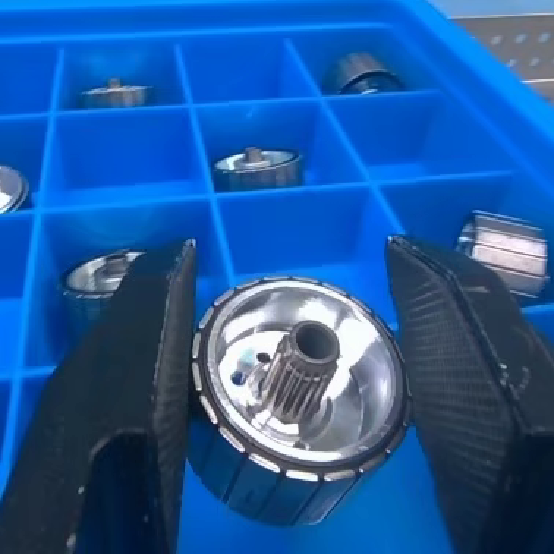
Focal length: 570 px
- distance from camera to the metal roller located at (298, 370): 9.4 centimetres.
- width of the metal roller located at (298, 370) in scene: 3.6 centimetres.
